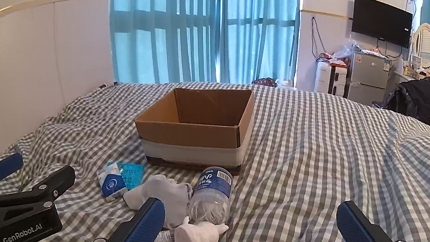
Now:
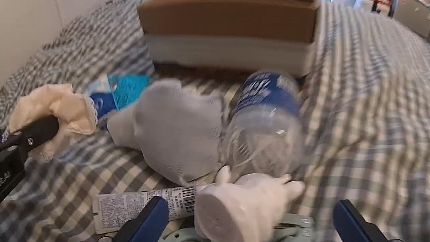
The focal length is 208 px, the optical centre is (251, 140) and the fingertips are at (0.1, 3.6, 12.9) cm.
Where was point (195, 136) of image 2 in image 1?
[174, 204]
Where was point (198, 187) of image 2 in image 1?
[176, 228]
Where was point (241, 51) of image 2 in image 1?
[199, 154]
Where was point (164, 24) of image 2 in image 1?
[153, 135]
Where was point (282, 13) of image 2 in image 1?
[219, 133]
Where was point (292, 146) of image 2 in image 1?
[226, 209]
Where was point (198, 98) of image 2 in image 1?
[175, 185]
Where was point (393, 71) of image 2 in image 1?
[306, 150]
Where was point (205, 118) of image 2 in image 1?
[179, 196]
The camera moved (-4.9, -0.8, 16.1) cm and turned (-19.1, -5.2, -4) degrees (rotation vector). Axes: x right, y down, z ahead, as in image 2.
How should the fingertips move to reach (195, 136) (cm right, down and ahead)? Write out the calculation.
In image 1: (174, 204)
Lens distortion: small
Corrected for the turn = (174, 204) rotated by (19.1, 5.2, 4) degrees = (196, 128)
Disparity in y = 128 - 136 = -8 px, too small to triangulate
Estimated depth: about 14.6 cm
Right of the camera: about -4.1 cm
Down from the camera: about -0.3 cm
From the fingertips = (right, down, depth) - fingertips = (-4.1, -0.3, 14.6) - (0.1, 3.6, 12.9) = (-4.2, -3.9, 1.7) cm
Is that point where the fingertips would close? no
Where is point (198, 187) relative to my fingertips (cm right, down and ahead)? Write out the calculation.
In image 1: (176, 228)
Lens distortion: too large to triangulate
Estimated depth: about 15.0 cm
Right of the camera: about -4.0 cm
Down from the camera: about 3.5 cm
From the fingertips = (right, down, depth) - fingertips = (-4.0, 3.5, 15.0) - (0.1, 3.6, 12.9) = (-4.1, -0.1, 2.1) cm
Is that point where the fingertips would close? no
